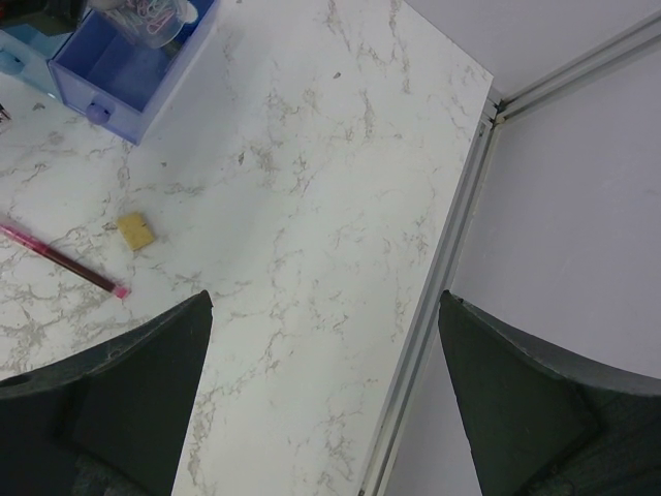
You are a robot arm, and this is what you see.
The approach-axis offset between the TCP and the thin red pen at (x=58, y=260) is 14.5 centimeters.
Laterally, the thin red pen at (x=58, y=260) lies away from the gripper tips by 23.9 centimeters left.
